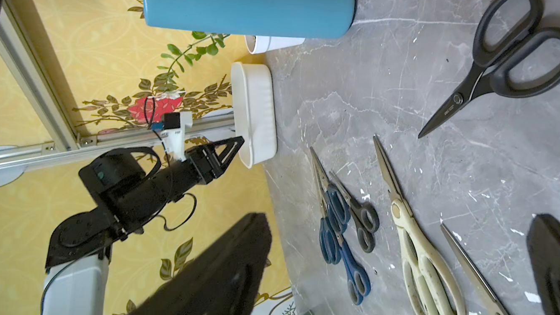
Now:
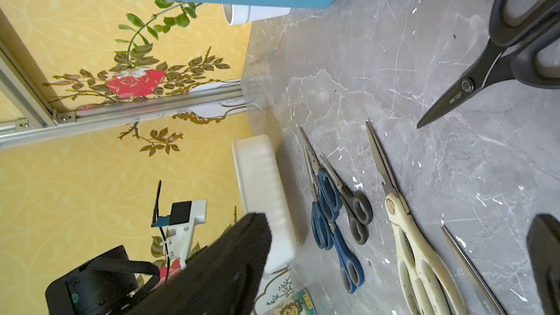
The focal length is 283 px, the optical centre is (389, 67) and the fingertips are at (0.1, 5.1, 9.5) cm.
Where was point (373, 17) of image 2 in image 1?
[380, 46]
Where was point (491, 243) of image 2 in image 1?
[481, 233]
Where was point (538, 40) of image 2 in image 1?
[508, 61]
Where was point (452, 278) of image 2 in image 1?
[450, 272]
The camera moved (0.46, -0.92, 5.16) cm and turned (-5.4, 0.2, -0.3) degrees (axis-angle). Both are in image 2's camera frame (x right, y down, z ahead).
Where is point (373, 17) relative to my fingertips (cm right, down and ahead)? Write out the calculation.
Match in image 1: (380, 46)
Lens distortion: small
With the camera's turn undone = (380, 46) rotated by (5.4, -0.2, 0.3) degrees = (379, 19)
Disparity in x = 379 - 373 = 6 px, too small to triangulate
Depth: about 29.2 cm
Right of the camera: about -1.7 cm
Down from the camera: about -4.8 cm
From the fingertips = (right, down, depth) - fingertips = (-1.7, -4.8, 29.2) - (0.1, 5.1, 9.5) = (-1.8, -9.9, 19.7) cm
Between the fingers? no
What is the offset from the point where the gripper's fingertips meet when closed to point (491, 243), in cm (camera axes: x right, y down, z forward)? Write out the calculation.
Match in image 1: (481, 233)
Lens distortion: small
With the camera's turn undone = (481, 233) rotated by (5.4, -0.2, 0.3) degrees = (475, 199)
Disparity in y = 199 - 243 = -44 px
Pixels from centre = 199 - 67 = 132 px
Depth = (focal length * move down - pixels from centre * move ahead) / disparity = (283 * (-0.92) - 132 * 5.16) / (-44) = (-260.36 - 681.12) / (-44) = -941.48 / (-44) = 21.4 cm
Right of the camera: about 7.7 cm
Down from the camera: about 12.4 cm
From the fingertips = (right, down, depth) - fingertips = (7.7, 12.4, 21.4) - (0.1, 5.1, 9.5) = (7.6, 7.3, 11.9) cm
Between the fingers? no
